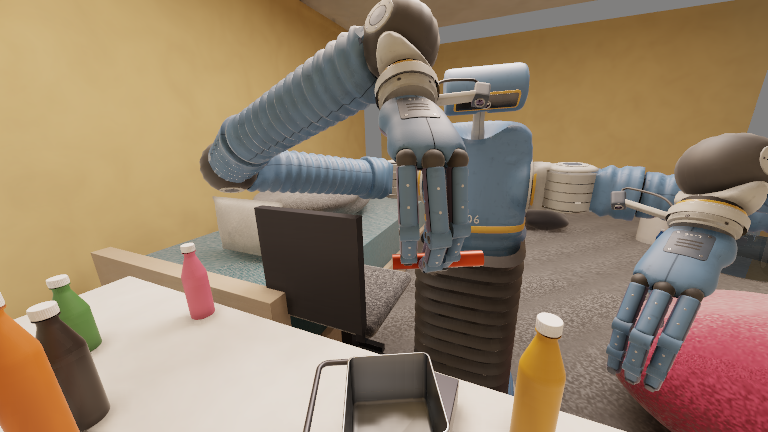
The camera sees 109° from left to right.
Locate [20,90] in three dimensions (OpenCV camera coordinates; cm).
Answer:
(-187.8, -64.8, 144.1)

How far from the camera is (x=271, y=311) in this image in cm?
104.8

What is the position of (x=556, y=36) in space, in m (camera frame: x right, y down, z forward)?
(2.581, -2.685, 4.174)

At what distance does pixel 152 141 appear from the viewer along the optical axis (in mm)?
1994

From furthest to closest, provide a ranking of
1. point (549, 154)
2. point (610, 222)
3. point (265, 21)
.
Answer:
point (549, 154)
point (610, 222)
point (265, 21)

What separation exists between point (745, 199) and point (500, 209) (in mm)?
501

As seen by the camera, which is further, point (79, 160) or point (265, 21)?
point (265, 21)

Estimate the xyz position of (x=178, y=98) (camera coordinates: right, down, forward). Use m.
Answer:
(-1.563, -0.894, 2.122)

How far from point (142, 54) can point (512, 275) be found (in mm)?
2614

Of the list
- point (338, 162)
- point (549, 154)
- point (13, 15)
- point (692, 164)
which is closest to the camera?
point (692, 164)

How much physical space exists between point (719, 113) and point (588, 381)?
4689mm

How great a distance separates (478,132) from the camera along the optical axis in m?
0.802

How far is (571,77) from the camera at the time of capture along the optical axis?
4.230 meters

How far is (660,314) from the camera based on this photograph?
289 millimetres

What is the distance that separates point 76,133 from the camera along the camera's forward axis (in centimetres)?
164.1

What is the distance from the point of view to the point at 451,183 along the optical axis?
0.716 feet

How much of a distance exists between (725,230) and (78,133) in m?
2.609

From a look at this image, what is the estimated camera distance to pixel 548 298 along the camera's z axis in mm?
2104

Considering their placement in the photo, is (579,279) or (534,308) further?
(579,279)

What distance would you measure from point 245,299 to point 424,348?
70.5 centimetres

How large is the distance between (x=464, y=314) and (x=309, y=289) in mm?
566

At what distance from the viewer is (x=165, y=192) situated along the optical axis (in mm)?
2100

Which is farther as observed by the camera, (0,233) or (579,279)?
(579,279)
